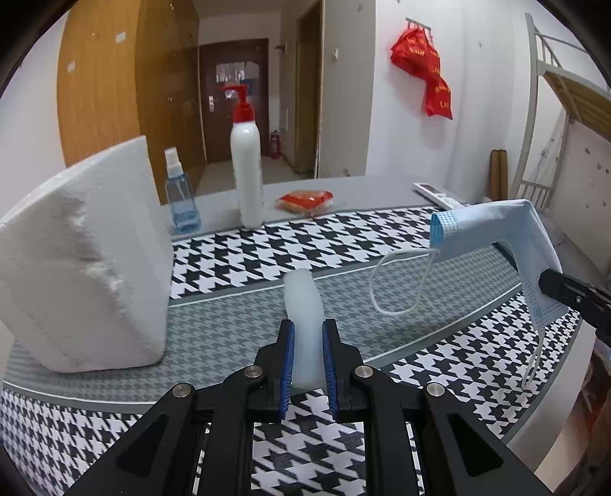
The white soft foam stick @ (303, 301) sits 14 centimeters from the camera.
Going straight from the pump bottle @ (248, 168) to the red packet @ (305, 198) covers 11 centimeters.
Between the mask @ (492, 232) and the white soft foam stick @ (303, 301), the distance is 14 centimeters.
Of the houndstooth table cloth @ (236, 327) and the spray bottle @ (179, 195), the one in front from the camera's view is the houndstooth table cloth.
